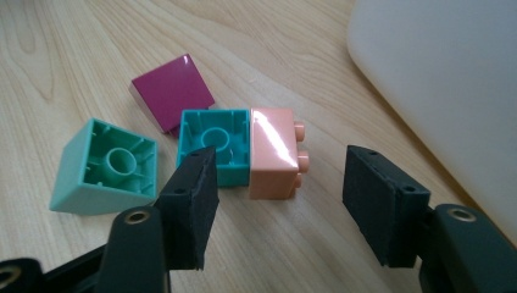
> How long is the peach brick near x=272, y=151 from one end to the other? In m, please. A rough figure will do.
0.04 metres.
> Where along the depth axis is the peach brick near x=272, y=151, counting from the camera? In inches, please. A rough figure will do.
4 inches.
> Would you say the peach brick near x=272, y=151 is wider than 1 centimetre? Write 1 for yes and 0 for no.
1
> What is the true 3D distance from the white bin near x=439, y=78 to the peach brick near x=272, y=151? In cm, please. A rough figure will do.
8 centimetres.
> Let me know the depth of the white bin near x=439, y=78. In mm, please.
117 millimetres.
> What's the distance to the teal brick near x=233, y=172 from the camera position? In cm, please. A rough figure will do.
11 centimetres.
